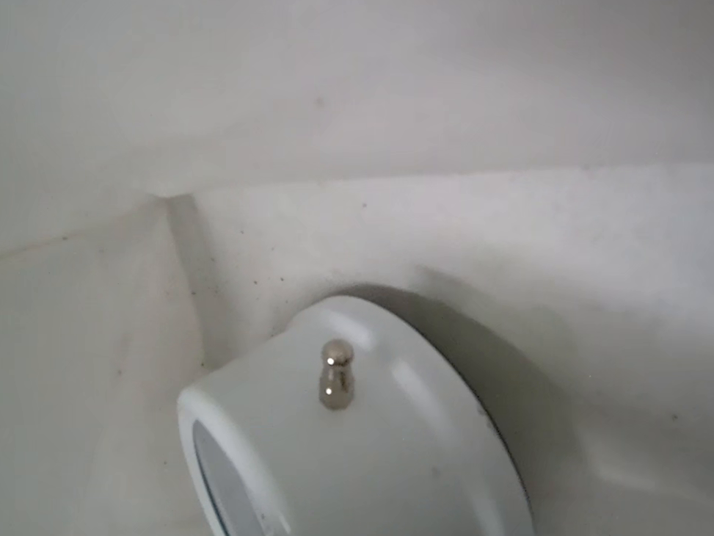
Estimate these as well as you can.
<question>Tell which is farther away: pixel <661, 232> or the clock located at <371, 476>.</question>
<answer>The clock located at <371, 476></answer>
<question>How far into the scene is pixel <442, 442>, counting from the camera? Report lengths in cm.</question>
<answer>9.9 centimeters</answer>
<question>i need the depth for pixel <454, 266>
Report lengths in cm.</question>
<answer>10.7 centimeters</answer>
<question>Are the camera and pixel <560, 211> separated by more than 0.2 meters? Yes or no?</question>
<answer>No</answer>
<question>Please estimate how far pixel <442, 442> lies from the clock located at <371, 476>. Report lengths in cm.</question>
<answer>1.6 centimeters</answer>
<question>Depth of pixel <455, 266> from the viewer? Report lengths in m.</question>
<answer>0.107 meters</answer>
